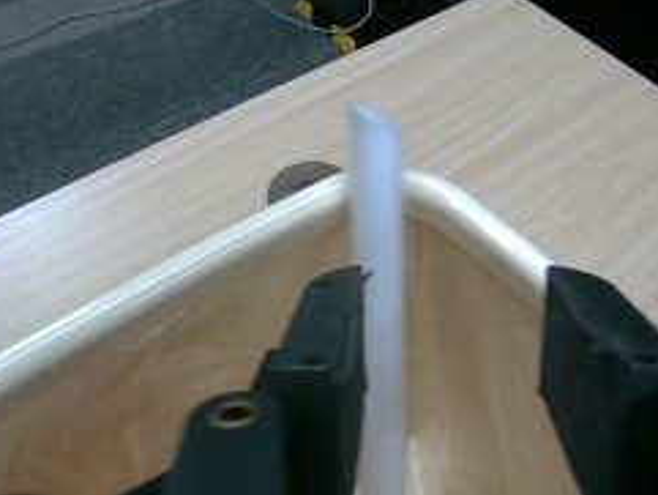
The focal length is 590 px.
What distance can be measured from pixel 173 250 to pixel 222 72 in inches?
44.29

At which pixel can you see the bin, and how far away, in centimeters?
(110, 321), 12.5 centimeters

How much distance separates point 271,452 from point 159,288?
0.073 metres

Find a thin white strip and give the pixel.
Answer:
[380,307]

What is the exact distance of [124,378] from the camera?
5.43 inches

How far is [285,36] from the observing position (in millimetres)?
1435

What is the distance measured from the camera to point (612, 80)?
0.391 metres

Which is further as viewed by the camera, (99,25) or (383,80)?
(99,25)

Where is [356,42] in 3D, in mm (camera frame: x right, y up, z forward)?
(68, 476, 1406)

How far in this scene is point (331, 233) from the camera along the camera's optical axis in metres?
0.148

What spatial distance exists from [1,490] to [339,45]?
4.566 ft

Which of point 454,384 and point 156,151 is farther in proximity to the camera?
point 156,151

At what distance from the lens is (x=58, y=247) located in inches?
12.52

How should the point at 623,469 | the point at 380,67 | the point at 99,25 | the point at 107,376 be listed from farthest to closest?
the point at 99,25
the point at 380,67
the point at 107,376
the point at 623,469

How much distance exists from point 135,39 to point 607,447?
1510 millimetres

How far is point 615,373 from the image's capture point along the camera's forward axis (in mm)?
71

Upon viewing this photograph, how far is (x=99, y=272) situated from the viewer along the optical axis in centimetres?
30.9

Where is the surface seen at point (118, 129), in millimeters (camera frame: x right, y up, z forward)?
(-412, 232, 1263)

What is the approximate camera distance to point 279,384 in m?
0.074
